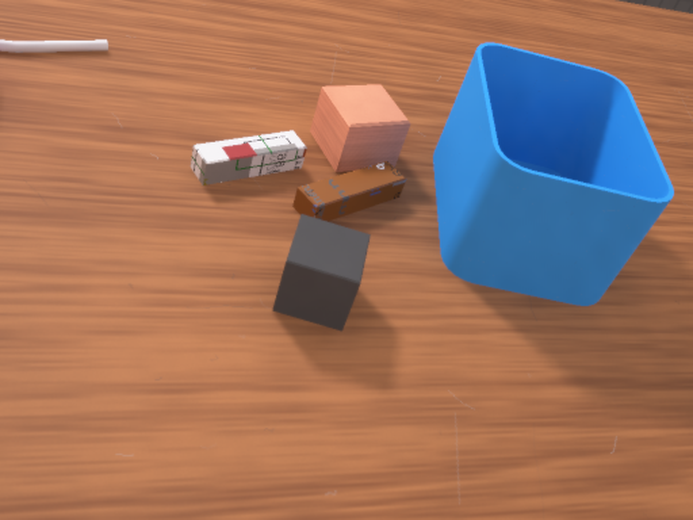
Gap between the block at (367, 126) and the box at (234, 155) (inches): 0.8
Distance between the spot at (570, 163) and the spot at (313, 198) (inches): 7.6
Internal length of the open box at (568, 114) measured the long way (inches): 4.8
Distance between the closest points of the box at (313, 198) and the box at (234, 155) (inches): 1.0
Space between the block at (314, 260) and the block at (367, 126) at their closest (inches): 3.3
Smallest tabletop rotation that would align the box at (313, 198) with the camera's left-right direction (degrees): 38
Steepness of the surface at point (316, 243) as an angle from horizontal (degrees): 0
